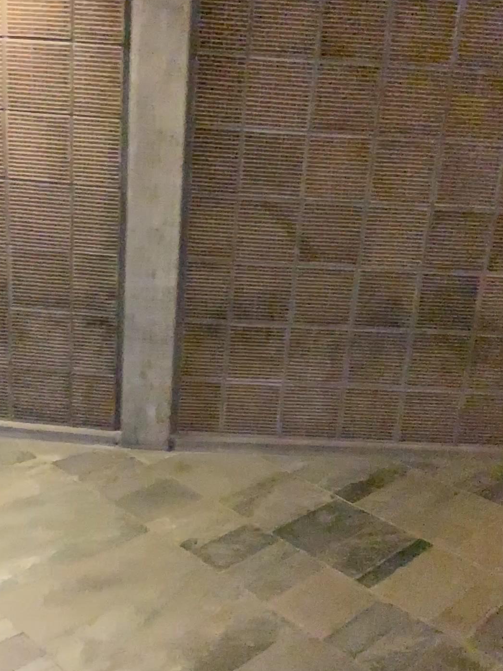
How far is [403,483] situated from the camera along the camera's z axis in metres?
3.09

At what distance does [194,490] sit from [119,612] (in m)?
0.79

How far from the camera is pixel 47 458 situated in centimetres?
304

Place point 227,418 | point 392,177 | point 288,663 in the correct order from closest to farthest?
point 288,663 < point 392,177 < point 227,418

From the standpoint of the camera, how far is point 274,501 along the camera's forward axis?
287 centimetres

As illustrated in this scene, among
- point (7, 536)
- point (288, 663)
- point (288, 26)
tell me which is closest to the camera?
point (288, 663)

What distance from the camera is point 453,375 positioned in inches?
127

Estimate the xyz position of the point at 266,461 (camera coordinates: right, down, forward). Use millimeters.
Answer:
(64, 525, 3180)

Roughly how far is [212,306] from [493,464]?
138 centimetres

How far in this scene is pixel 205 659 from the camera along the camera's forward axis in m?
2.00

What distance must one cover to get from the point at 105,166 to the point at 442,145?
129cm

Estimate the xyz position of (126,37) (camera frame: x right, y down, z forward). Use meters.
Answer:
(-0.45, -1.08, 2.76)

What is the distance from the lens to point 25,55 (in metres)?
2.80

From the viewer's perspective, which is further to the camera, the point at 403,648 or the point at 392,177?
the point at 392,177

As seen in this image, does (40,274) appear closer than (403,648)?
No

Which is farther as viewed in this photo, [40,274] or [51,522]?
[40,274]

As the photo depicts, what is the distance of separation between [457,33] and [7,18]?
1.64 meters

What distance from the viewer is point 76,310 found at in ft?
10.1

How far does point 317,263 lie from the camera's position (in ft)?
10.00

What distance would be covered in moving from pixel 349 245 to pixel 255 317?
47 cm

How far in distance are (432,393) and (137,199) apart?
1.46 m

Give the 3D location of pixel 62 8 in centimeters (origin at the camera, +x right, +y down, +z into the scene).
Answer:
(-68, -118, 275)

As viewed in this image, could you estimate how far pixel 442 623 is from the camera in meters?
2.25
